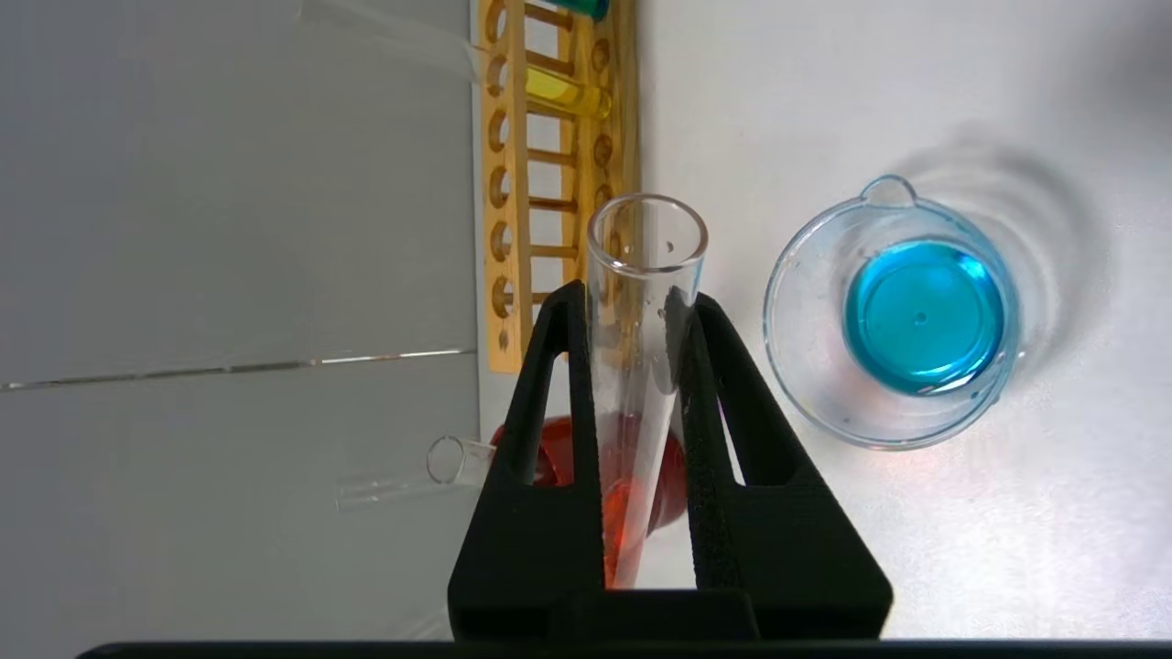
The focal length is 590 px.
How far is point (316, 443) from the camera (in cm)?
45.8
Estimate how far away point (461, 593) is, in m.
0.069
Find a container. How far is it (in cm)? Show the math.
Location: (893, 315)
Endpoints: (799, 231), (982, 413)
Size in the image = √((982 - 799)² + (413 - 231)²) = 258 px
Physical size ≈ 10.0 cm
Distance from the camera = focal length · physical size / size in the image = 590 · 10.0 / 258 = 22.9 cm
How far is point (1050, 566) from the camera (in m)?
0.200
